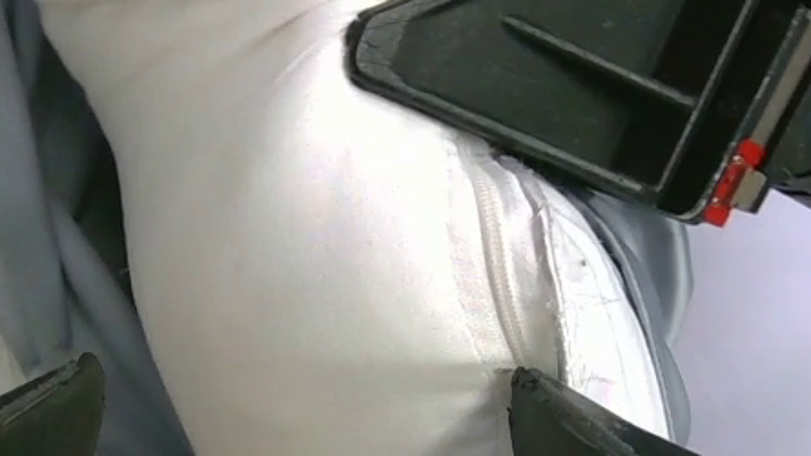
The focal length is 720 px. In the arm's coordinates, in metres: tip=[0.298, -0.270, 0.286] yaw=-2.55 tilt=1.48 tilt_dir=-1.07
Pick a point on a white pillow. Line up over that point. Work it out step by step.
White pillow: pixel (299, 217)
Where the gripper would land: (304, 379)
Offset right in the image ≈ -0.016 m
Offset up in the image ≈ 0.026 m
Image right, in the arm's axes = (cos(yaw), sin(yaw)) = (cos(-2.55), sin(-2.55)) = (-0.830, -0.558)
Image up, in the arm's axes = (-sin(yaw), cos(yaw)) = (0.558, -0.830)
Move = offset right × image right + offset up × image up = -0.016 × (-0.830, -0.558) + 0.026 × (0.558, -0.830) = (0.028, -0.013) m
Target = tip + move = (0.298, -0.270) + (0.028, -0.013) = (0.326, -0.283) m
Length of the move = √(0.028² + (-0.013)²) = 0.031 m
Already lined up (within 0.02 m)? 0.031 ≥ 0.02, so no
